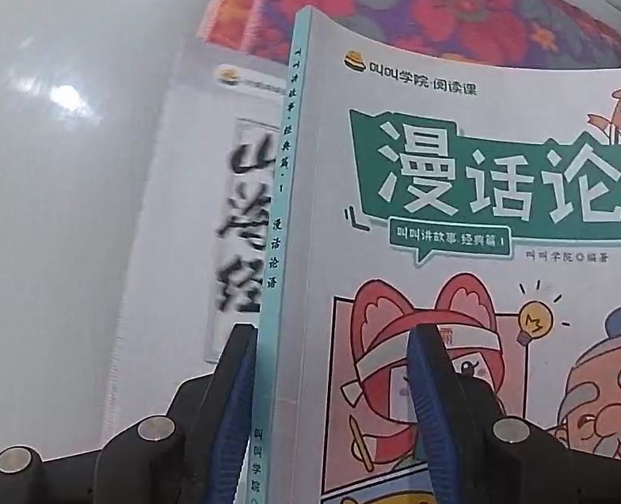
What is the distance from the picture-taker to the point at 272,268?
0.387 ft

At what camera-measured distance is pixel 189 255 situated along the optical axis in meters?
0.178

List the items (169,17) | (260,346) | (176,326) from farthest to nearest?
1. (169,17)
2. (176,326)
3. (260,346)

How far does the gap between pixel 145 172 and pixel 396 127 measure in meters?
0.127

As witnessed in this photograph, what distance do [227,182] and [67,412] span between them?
4.74 inches

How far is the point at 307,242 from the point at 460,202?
50 mm

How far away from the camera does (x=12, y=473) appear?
66mm

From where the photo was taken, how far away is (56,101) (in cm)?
20.9

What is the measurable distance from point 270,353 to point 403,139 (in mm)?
73

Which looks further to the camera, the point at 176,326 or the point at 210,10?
the point at 210,10

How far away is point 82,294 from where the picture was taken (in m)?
0.196

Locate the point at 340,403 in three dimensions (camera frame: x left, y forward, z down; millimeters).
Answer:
(-7, 115, 37)

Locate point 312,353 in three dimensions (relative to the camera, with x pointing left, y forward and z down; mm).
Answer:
(0, 116, 24)

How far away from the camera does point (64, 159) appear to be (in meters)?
0.205

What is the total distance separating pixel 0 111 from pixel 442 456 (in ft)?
0.779

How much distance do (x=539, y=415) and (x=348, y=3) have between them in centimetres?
23.8

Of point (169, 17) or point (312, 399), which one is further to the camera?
point (169, 17)

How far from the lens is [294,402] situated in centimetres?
11.1

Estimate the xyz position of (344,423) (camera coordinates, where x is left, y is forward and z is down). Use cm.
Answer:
(-0.8, 11.4, 4.2)

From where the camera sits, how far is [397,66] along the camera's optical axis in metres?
0.144

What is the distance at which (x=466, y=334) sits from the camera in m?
0.129

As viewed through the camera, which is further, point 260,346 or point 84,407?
point 84,407

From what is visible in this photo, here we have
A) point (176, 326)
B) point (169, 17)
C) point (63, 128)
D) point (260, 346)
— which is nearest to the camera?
point (260, 346)
